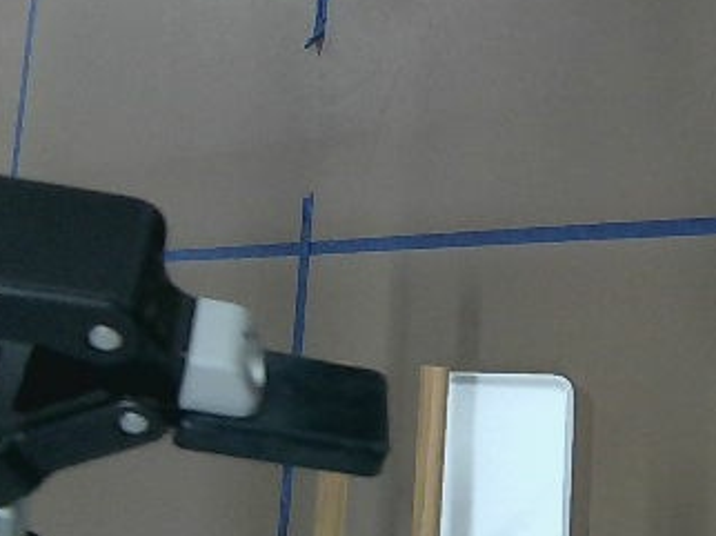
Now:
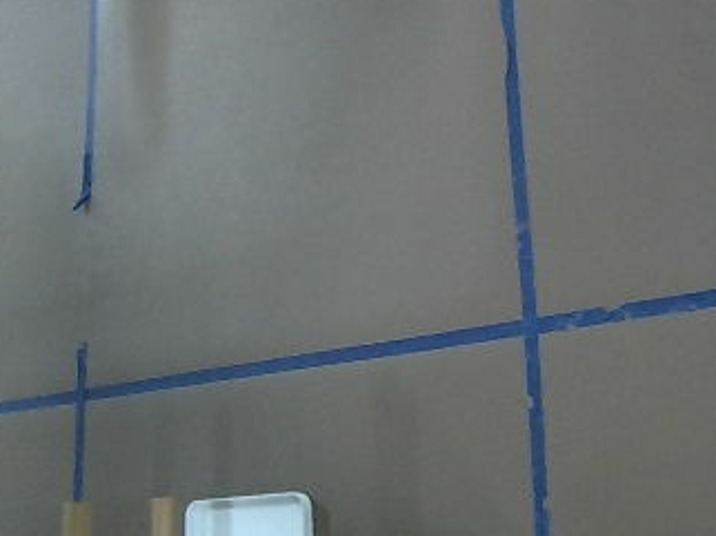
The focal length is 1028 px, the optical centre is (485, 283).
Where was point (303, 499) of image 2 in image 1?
[565, 383]
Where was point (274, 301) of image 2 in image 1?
[540, 164]
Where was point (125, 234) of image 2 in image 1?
[364, 79]
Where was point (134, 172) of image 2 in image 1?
[377, 11]
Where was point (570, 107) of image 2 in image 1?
out of view
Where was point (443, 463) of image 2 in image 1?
out of view
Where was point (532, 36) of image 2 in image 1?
out of view
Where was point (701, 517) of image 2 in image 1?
out of view
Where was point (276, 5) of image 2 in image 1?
out of view
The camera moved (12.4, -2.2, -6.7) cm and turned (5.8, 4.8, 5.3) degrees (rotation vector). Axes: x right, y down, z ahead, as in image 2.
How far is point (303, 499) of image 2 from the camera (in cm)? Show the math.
Match in image 1: (565, 383)
Lens distortion: small
With the camera's turn undone = (565, 383) rotated by (-5.8, -4.8, -5.3) degrees = (493, 485)
Shift in x = 493 - 303 = 190 px
Pixels from centre = 493 - 485 = 8 px
Depth = (focal length × move right - pixels from centre × move ahead) / shift = (1028 × 12.4 - 8 × (-6.7)) / 190 = (12747.2 - (-53.6)) / 190 = 12800.8 / 190 = 67.4 cm
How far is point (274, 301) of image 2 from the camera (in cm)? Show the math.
Match in image 1: (540, 164)
Lens distortion: small
With the camera's turn undone = (540, 164) rotated by (-5.8, -4.8, -5.3) degrees = (447, 268)
Shift in x = 447 - 274 = 173 px
Pixels from centre = 447 - 485 = -38 px
Depth = (focal length × move right - pixels from centre × move ahead) / shift = (1028 × 12.4 - (-38) × (-6.7)) / 173 = (12747.2 - 254.6) / 173 = 12492.6 / 173 = 72.2 cm
